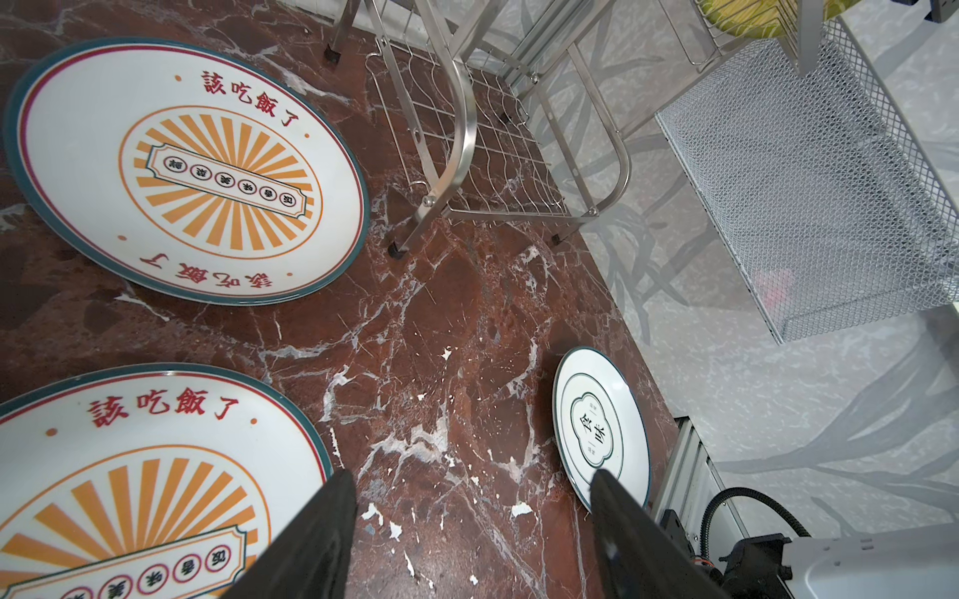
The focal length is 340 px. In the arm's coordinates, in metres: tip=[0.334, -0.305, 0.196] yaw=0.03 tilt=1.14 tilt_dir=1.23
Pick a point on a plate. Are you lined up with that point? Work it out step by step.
Plate: pixel (178, 165)
Going straight down, the gripper lands at: (295, 508)
Offset right in the picture ≈ -0.132 m
Offset up in the picture ≈ 0.198 m
Picture right, in the arm's axes = (cos(yaw), sin(yaw)) = (cos(0.03), sin(0.03)) = (1.000, 0.030)
Picture up, in the arm's axes = (-sin(yaw), cos(yaw)) = (-0.030, 1.000)
Move = offset right × picture right + offset up × picture up = -0.132 × (1.000, 0.030) + 0.198 × (-0.030, 1.000) = (-0.138, 0.194) m
New position = tip + move = (0.334, -0.305) + (-0.138, 0.194) = (0.196, -0.111) m
Length of the move = √((-0.138)² + 0.194²) = 0.238 m
Lined up (within 0.02 m)? 0.238 ≥ 0.02, so no
